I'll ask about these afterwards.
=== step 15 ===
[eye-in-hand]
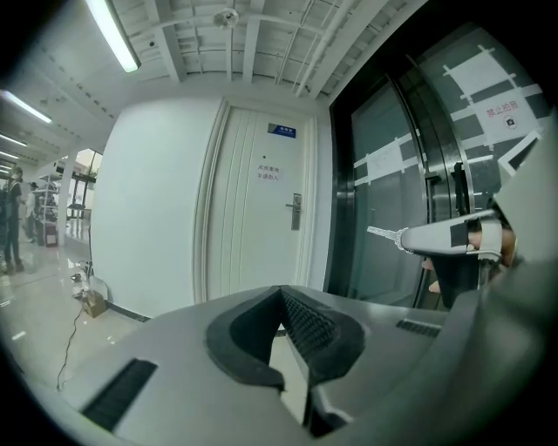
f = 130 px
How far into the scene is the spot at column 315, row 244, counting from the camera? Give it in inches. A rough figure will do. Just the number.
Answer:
47
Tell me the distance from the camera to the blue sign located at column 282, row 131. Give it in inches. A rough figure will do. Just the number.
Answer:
46
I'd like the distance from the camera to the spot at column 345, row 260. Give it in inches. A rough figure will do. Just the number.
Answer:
45
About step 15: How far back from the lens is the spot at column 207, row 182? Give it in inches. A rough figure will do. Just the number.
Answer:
39
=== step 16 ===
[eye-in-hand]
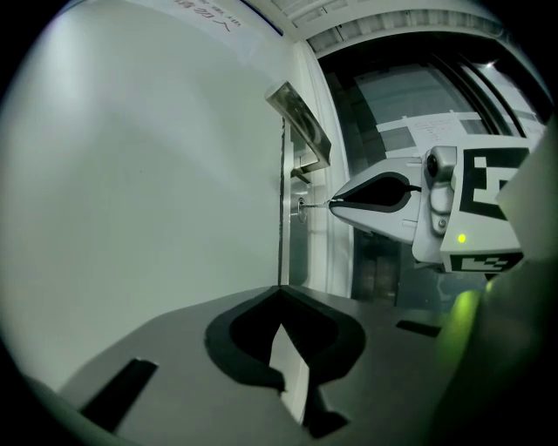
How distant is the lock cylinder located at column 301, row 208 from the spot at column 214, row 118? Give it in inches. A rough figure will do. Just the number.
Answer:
6
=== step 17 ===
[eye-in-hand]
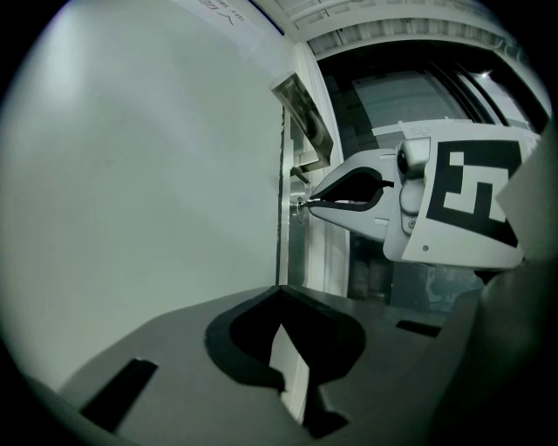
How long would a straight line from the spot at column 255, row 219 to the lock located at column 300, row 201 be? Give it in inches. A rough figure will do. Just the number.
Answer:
3
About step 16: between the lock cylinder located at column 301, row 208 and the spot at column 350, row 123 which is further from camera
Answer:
spot at column 350, row 123
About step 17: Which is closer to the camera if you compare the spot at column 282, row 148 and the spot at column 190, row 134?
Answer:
spot at column 190, row 134
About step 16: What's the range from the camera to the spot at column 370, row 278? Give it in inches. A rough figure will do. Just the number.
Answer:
17
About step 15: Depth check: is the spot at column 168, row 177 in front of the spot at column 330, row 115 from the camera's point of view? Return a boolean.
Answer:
true
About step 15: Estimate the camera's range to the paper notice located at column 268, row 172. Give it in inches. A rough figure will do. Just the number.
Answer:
45
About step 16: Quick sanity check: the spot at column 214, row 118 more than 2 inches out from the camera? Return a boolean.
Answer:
true
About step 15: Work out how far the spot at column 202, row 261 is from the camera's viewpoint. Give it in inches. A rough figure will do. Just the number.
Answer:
39
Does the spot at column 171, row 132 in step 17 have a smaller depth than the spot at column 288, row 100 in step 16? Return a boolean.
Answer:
true
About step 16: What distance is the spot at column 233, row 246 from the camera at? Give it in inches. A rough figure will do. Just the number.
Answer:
5
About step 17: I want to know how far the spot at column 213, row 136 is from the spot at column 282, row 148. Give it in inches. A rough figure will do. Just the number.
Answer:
4
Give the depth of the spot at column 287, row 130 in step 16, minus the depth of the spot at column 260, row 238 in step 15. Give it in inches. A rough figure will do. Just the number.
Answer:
-37
